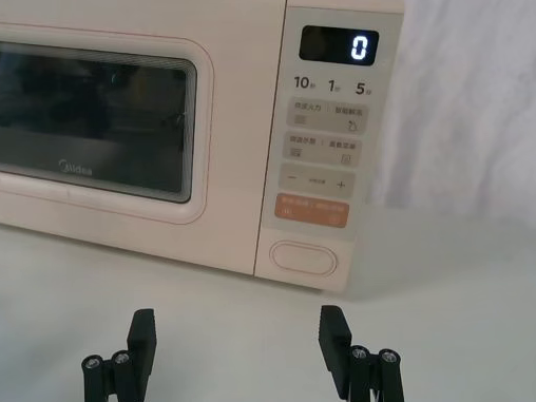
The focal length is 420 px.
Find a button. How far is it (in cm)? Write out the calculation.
Pixel: (299, 257)
Opposite edges: (270, 253), (336, 263)
Apparent size = √((336 - 270)² + (263 - 253)²) = 67 px
Actual size ≈ 5.6 cm
Distance = focal length × actual size / apparent size = 420 × 5.6 / 67 = 35.1 cm
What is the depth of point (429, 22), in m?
0.54
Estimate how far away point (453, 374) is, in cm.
30.4
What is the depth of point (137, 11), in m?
0.32
